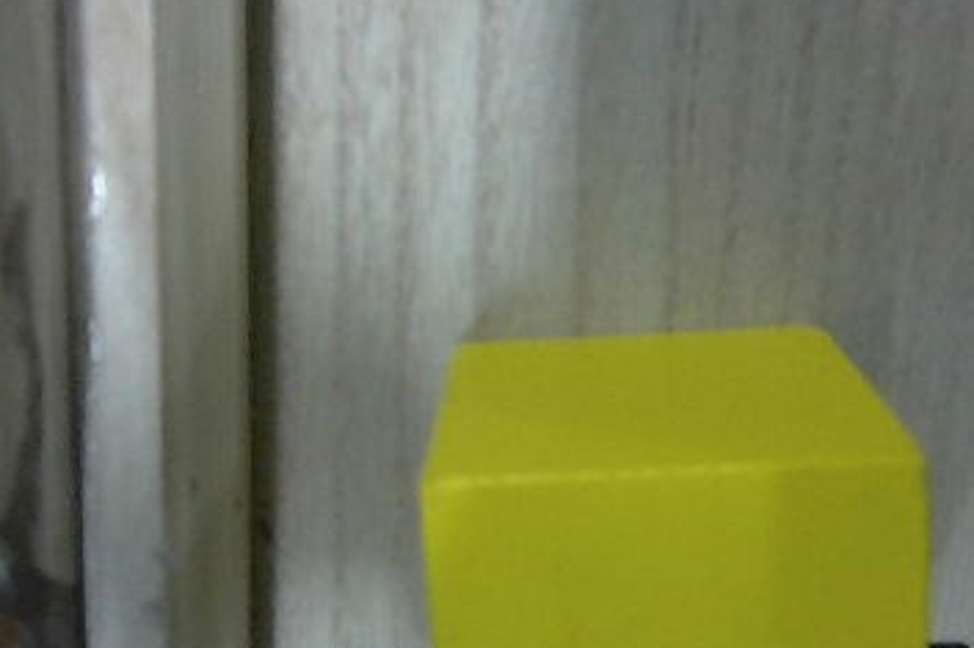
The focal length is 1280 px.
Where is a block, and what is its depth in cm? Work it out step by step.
Location: (674, 610)
Edge pixels: (429, 619), (928, 619)
Span in the image = 928 − 429 = 499 px
True span ≈ 4.9 cm
Depth = focal length × true span / span in the image = 1280 × 4.9 / 499 = 12.6 cm
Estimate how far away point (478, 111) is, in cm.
16.4
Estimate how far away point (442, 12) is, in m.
0.162
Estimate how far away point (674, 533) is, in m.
0.123
